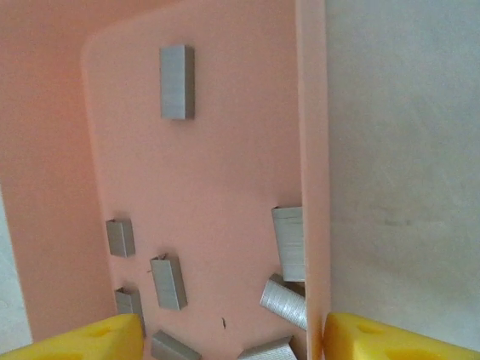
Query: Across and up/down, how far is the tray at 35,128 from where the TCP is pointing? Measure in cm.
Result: Left 8.7 centimeters; up 3.8 centimeters.
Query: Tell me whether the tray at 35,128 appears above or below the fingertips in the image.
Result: Above.
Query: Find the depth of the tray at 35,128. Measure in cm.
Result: About 14.8 centimeters.
